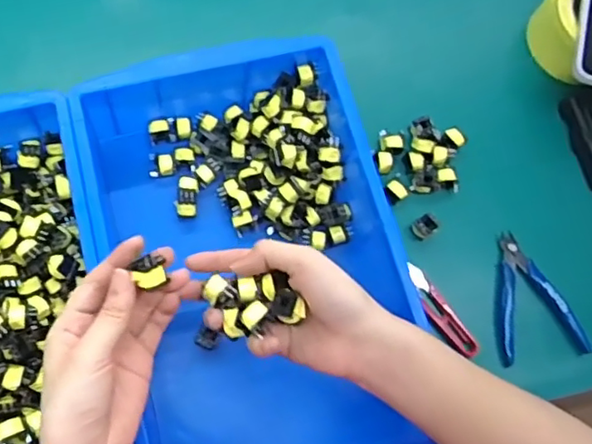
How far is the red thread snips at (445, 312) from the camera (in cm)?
53.1
